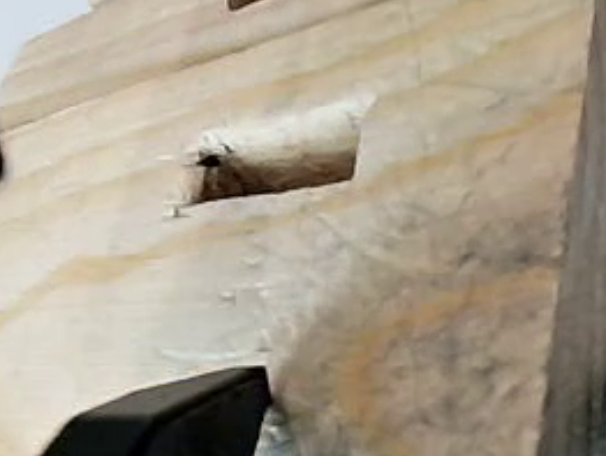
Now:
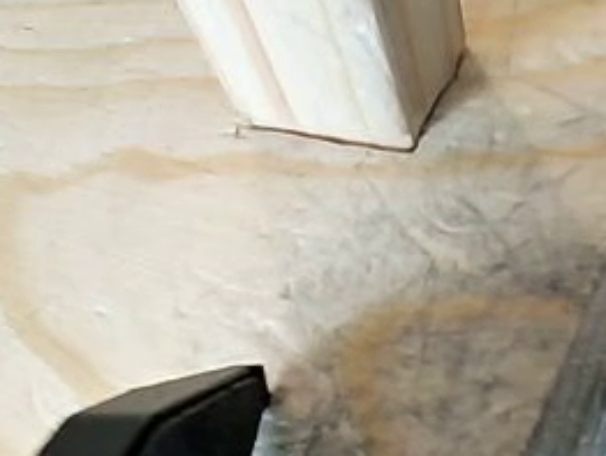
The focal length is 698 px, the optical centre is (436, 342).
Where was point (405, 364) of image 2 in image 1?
moved
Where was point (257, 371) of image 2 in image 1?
on the gripper
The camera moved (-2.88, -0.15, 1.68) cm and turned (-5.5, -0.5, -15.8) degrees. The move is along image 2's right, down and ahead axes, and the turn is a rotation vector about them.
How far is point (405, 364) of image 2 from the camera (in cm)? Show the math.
Match in image 1: it moved, so can't triangulate
Depth by eye ~ 9.7 cm
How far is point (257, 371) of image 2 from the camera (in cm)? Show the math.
Match in image 1: it moves with the camera, so can't triangulate
Depth by eye ~ 9.3 cm
